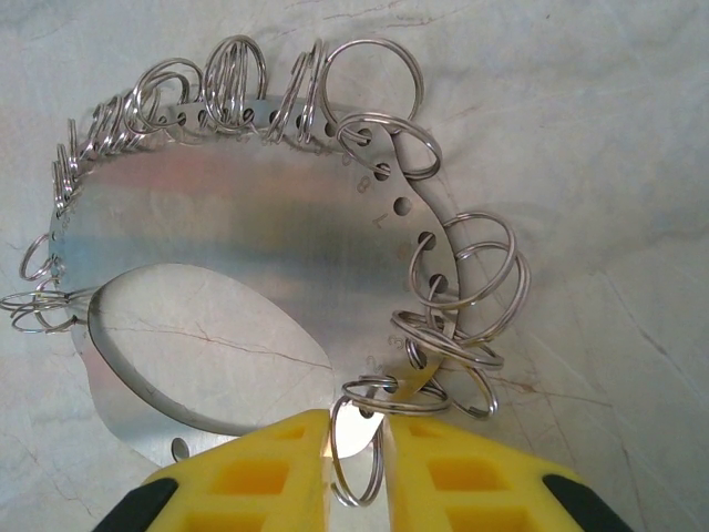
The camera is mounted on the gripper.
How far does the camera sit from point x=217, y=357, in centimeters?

about 13.5 cm

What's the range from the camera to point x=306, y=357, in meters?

about 0.116 m

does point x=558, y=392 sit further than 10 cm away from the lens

no

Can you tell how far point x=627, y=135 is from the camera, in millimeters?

about 76 mm

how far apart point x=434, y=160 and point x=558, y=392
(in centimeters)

about 5.4 cm

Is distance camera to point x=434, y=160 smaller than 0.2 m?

yes

